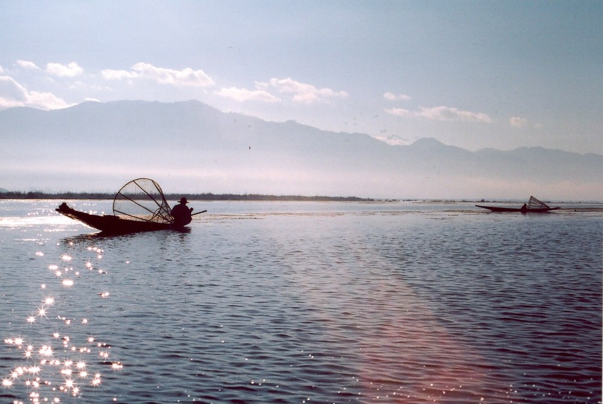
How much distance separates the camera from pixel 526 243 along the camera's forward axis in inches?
1740

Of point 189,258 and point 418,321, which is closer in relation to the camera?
point 418,321

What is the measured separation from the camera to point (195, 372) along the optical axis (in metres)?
10.8

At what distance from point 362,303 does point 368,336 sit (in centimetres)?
469

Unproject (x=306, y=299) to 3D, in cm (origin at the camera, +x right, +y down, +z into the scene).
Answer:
(17, 314, 1889)

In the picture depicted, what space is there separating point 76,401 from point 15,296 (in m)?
11.4

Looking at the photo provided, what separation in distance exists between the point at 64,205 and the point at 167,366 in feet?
117

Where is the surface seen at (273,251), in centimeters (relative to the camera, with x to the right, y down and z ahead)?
(-177, 314, 3694)

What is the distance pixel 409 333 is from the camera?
14.2 m

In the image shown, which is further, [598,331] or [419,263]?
[419,263]

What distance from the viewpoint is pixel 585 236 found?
51844mm

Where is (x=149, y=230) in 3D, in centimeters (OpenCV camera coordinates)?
(-1413, 261, 5459)

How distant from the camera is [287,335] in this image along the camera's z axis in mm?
13797

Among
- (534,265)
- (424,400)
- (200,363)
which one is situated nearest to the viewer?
(424,400)

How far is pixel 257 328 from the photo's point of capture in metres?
14.5

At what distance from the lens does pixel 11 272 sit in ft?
83.4

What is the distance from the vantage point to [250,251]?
3731 centimetres

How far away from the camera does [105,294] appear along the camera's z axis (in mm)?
19750

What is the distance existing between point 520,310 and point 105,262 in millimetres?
21253

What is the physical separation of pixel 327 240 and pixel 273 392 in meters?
38.0

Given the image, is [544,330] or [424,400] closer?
[424,400]

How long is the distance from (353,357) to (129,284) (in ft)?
42.5

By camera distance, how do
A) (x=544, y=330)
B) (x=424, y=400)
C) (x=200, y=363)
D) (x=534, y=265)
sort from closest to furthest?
(x=424, y=400) → (x=200, y=363) → (x=544, y=330) → (x=534, y=265)
